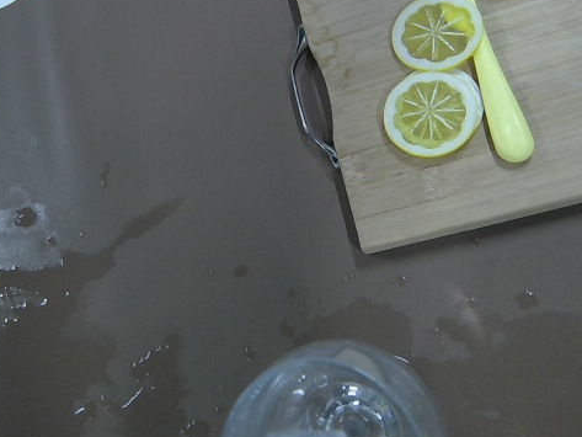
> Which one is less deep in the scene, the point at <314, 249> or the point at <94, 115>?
point at <314, 249>
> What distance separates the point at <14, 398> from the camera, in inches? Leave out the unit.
16.2
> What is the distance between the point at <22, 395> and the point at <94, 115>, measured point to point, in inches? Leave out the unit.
8.7
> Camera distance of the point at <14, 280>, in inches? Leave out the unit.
17.1
